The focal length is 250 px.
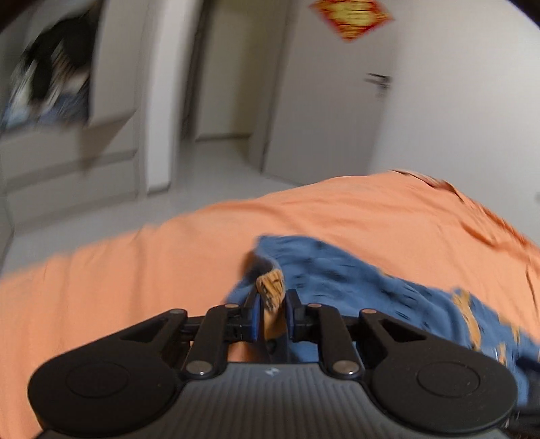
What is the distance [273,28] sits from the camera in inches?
61.56

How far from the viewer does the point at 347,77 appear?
1487mm

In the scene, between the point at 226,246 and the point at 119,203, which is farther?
the point at 119,203

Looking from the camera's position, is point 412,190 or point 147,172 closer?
point 412,190

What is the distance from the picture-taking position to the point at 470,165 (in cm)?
123.7

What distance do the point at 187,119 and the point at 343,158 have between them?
2.113 metres

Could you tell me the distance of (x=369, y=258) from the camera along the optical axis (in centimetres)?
26.7

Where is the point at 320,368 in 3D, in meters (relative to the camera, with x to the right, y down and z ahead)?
(0.012, 0.037, 0.060)

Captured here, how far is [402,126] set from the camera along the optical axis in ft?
5.000

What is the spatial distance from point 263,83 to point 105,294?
84.21 inches

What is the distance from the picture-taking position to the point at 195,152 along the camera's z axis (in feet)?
7.836

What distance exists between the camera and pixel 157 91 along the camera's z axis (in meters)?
1.107

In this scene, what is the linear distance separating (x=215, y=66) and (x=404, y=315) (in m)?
3.151

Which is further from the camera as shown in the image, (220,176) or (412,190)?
(220,176)

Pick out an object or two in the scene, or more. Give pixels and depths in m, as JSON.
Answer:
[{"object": "pants", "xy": [338, 267], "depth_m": 0.206}, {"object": "bed sheet", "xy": [135, 270], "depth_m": 0.179}]

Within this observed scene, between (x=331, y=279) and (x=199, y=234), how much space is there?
13.3 centimetres

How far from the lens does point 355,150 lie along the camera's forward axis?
173.4 cm

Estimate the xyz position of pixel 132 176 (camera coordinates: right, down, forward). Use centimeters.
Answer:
(-83.3, -33.1, 126.9)
